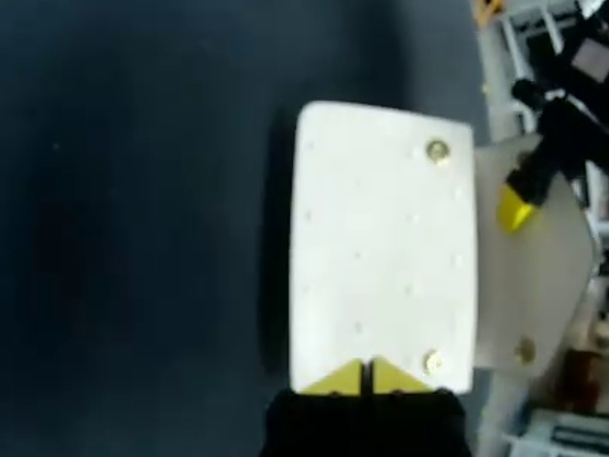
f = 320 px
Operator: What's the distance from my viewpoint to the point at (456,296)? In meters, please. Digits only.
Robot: 0.197
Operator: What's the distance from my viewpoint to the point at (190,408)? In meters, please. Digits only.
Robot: 0.194
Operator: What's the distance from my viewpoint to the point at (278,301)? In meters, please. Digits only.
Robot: 0.242
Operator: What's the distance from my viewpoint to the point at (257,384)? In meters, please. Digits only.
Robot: 0.225
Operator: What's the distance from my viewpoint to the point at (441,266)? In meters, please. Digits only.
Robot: 0.199
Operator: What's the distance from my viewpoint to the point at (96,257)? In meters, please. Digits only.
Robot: 0.173
